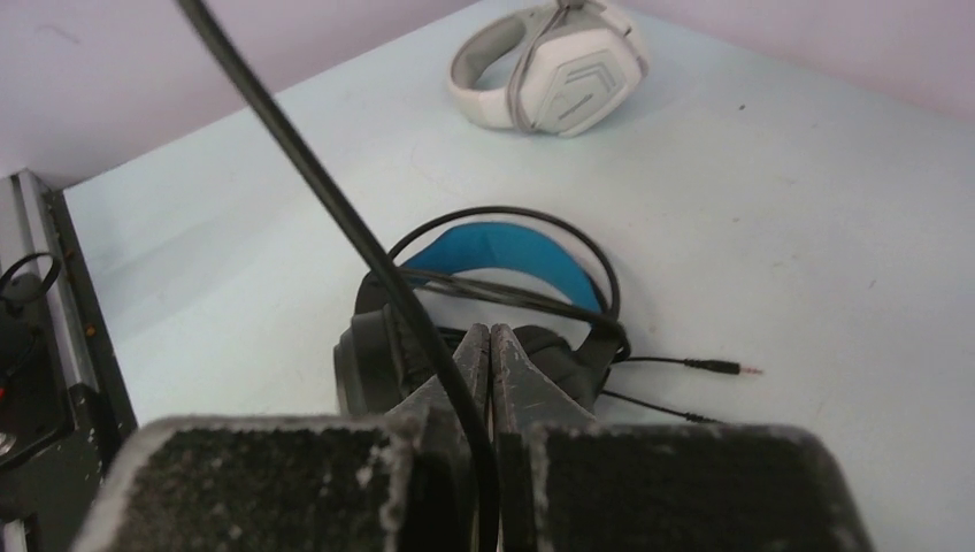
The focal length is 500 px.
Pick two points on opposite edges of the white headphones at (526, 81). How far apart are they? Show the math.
Physical size ≈ 18.2 cm
Endpoints: (465, 113), (636, 27)
Apparent size = √((636 − 465)² + (113 − 27)²) = 191 px
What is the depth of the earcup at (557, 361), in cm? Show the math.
Physical size ≈ 5.3 cm
Endpoints: (523, 326), (594, 398)
Apparent size = √((594 − 523)² + (398 − 326)²) = 101 px
Distance = focal length × physical size / apparent size = 500 × 5.3 / 101 = 26.2 cm
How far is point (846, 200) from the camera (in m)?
0.409
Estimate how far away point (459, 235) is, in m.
0.369
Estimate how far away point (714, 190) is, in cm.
43.4
